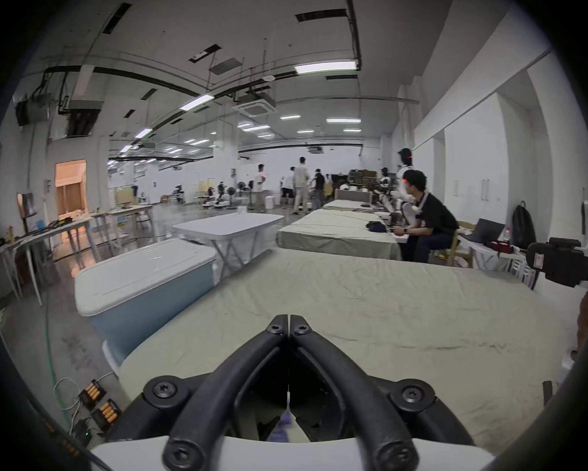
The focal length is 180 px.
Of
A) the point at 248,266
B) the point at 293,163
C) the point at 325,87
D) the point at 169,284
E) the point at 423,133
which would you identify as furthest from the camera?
the point at 293,163

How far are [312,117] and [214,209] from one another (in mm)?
5834

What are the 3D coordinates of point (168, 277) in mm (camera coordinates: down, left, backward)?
(138, 412, -490)

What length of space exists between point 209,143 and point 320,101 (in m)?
5.266

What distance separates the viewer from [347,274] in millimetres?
893

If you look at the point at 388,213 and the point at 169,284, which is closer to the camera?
the point at 169,284

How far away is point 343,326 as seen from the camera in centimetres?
53.8

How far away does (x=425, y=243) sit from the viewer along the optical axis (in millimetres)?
1421

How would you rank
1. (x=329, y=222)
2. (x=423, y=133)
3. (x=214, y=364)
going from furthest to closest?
(x=423, y=133) > (x=329, y=222) > (x=214, y=364)

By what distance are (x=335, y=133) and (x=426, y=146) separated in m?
5.170

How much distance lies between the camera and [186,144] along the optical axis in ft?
23.644

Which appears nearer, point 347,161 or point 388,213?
point 388,213

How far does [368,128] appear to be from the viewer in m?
7.017

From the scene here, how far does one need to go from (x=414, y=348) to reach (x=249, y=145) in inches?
353.73

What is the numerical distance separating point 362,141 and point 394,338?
28.383 feet

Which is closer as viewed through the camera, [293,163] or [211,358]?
[211,358]

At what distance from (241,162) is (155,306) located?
8.360 meters

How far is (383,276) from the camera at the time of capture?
860mm

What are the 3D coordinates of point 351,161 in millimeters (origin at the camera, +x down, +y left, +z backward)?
(-3250, -2526, -7288)

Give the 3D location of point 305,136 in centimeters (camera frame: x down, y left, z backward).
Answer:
(-474.5, -56.9, -786.4)

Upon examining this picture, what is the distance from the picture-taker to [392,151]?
21.992 feet

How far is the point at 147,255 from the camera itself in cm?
62.1

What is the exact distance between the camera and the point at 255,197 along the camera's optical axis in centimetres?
677.3
